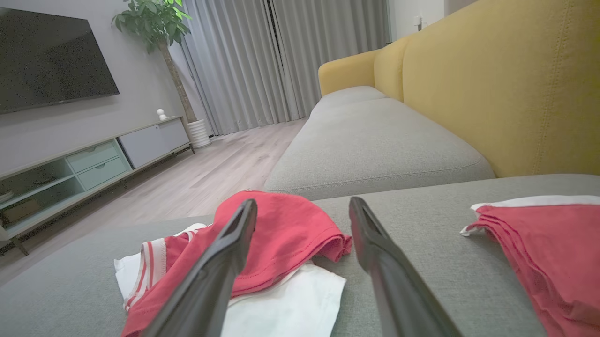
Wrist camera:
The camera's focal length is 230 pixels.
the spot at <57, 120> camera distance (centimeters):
187
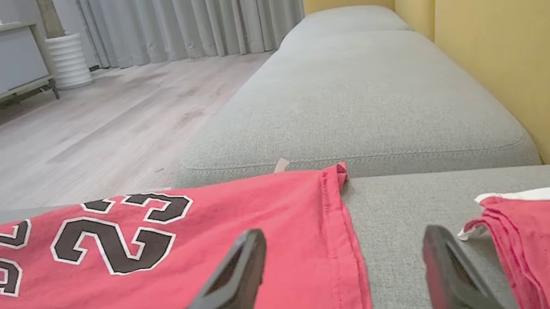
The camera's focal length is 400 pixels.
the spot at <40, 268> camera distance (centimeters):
30
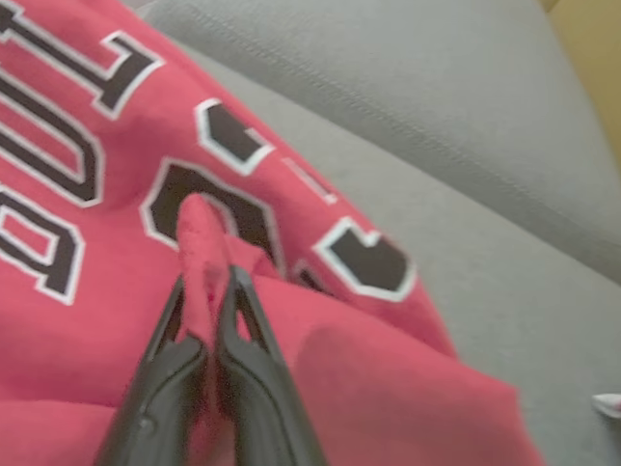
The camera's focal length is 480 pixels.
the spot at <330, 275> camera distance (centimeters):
14
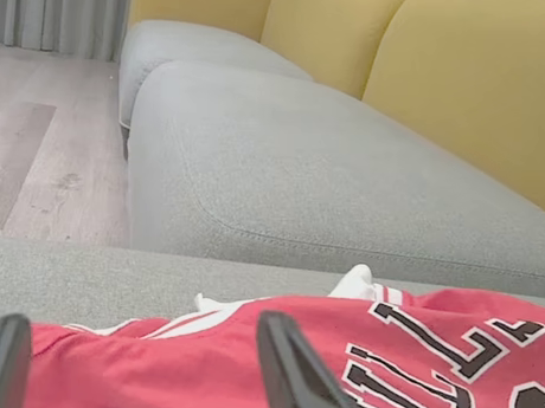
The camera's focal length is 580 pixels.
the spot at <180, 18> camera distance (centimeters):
277
